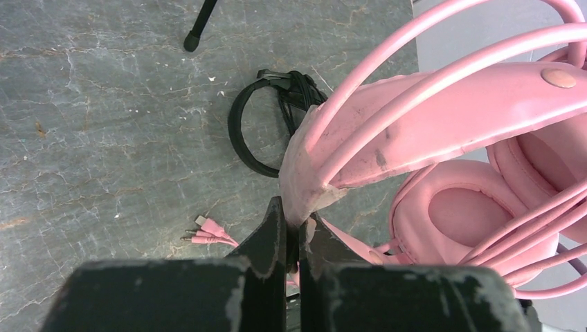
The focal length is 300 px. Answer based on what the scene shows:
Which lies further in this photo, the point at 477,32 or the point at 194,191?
the point at 477,32

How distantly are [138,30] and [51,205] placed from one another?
238mm

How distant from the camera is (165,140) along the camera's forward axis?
0.397 metres

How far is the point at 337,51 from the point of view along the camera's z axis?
622 mm

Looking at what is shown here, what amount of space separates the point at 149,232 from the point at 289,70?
0.350 meters

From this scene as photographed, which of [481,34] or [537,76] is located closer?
[537,76]

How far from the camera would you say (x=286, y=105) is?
52.1 centimetres

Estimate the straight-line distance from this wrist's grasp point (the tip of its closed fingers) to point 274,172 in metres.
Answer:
0.319

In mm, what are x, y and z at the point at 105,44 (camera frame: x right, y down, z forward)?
(-236, -150, 363)

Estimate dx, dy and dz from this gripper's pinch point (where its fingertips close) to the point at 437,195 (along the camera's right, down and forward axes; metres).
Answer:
(0.108, 0.003, 0.077)

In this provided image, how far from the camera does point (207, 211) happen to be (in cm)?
42.5

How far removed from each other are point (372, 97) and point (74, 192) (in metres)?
0.360

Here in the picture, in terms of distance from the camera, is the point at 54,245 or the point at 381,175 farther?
the point at 54,245

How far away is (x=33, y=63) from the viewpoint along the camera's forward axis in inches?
12.60

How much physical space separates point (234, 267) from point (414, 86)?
82 mm

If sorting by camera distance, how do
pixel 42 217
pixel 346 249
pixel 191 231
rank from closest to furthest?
pixel 346 249
pixel 42 217
pixel 191 231

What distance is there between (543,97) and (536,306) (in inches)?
30.22

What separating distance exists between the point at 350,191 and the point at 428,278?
1.923 ft

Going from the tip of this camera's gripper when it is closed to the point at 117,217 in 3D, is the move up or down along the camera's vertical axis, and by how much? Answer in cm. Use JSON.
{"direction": "down", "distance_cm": 4.2}

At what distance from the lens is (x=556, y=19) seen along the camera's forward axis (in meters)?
0.630

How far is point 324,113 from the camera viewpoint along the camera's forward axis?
105 millimetres

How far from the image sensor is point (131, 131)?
14.67 inches

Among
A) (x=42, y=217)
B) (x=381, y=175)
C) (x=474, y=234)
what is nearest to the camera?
(x=381, y=175)

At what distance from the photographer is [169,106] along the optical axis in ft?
1.325

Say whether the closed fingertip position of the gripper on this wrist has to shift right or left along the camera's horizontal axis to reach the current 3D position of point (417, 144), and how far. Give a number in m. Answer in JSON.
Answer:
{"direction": "right", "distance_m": 0.045}

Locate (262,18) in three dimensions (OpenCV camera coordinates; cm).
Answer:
(-6.1, -25.5, 51.1)

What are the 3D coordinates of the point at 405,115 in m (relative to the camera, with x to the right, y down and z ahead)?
(0.040, -0.019, 0.112)
